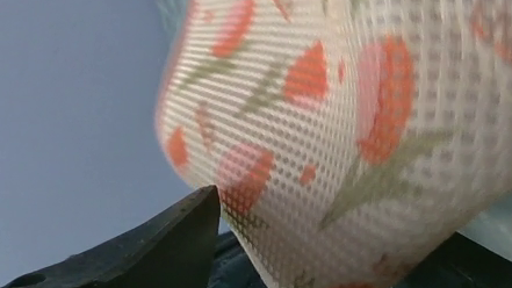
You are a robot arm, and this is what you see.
The beige printed fabric located at (411,38) lies roughly 8 centimetres from the fingertips.
